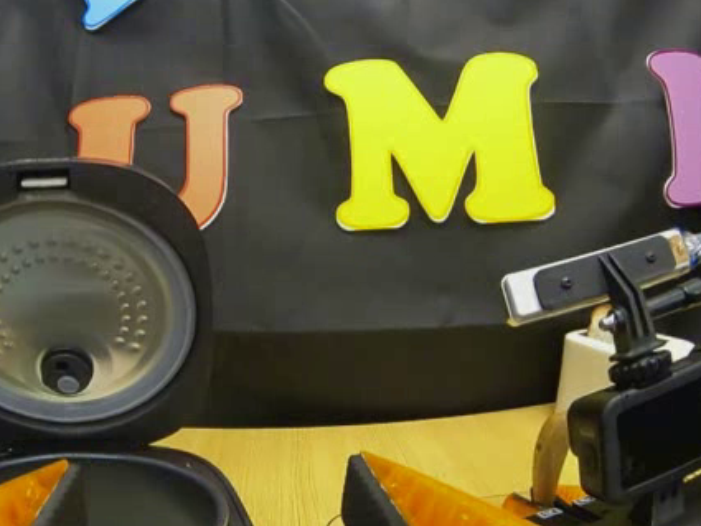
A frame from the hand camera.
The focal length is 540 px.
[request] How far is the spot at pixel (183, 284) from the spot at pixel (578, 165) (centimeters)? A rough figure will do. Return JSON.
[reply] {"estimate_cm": 62}
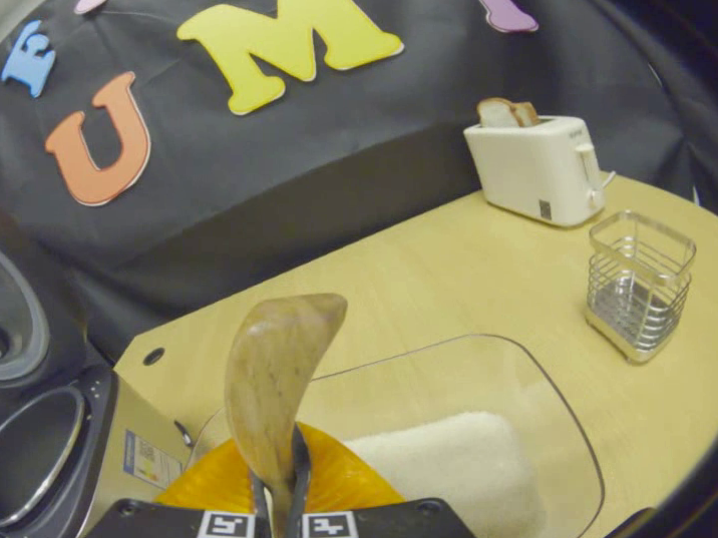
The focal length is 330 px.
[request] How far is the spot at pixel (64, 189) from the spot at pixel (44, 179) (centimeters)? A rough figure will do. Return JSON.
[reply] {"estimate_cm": 9}
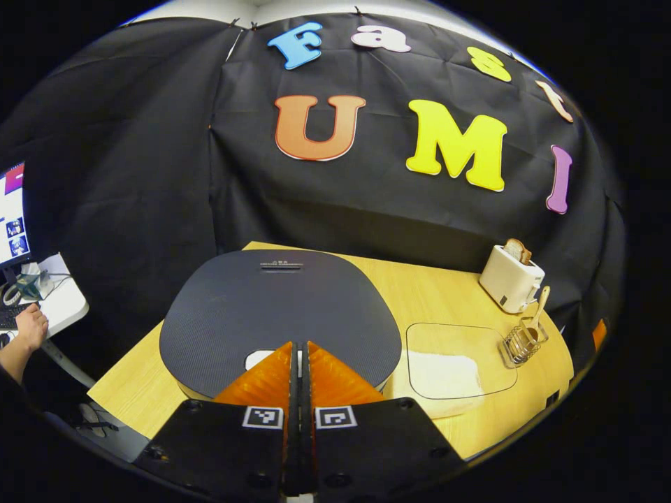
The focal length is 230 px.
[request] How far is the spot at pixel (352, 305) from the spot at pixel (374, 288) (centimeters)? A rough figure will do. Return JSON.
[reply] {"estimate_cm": 4}
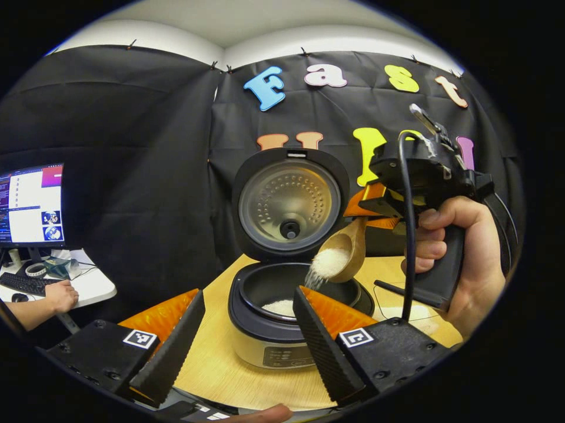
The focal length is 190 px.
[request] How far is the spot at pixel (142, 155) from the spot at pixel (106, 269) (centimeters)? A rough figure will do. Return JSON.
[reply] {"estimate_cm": 61}
